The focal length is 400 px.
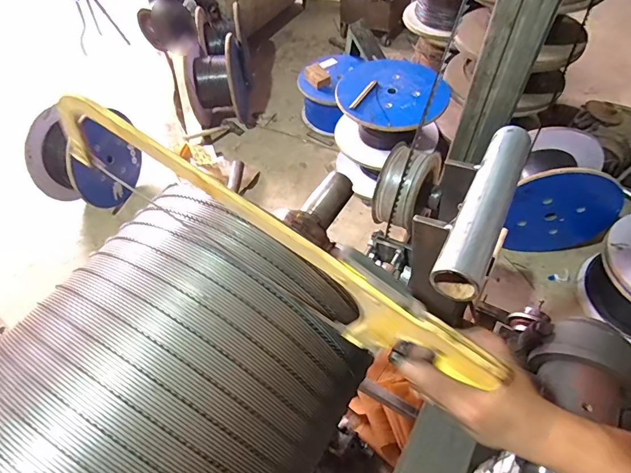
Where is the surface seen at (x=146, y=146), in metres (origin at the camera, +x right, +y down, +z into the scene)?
(-0.133, -0.070, 0.312)

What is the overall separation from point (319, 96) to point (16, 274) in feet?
5.07

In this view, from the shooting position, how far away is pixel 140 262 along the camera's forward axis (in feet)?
2.31

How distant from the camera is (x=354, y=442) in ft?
3.63

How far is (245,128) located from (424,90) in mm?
963

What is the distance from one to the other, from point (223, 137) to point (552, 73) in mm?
1437

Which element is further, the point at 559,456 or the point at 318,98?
the point at 318,98

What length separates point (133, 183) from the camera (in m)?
1.86

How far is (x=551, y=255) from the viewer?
1.49 metres

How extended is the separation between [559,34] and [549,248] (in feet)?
2.52

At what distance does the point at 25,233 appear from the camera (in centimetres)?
180.1

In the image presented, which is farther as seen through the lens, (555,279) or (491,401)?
(555,279)

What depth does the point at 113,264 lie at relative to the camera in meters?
0.71

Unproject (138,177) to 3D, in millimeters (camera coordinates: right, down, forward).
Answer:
(-829, -279, 1864)

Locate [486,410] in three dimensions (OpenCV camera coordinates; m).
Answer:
(0.131, 0.133, 0.304)

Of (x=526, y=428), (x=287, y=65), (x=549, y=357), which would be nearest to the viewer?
(x=526, y=428)

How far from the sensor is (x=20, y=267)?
173.2cm

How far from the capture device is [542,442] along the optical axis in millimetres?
307

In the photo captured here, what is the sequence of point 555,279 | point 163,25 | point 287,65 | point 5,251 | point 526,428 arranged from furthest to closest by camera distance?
point 287,65 > point 163,25 > point 5,251 > point 555,279 > point 526,428

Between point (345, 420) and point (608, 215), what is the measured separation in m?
1.09

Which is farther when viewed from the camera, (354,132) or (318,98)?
(318,98)

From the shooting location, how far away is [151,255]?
70.9 cm

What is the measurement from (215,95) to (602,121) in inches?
66.44
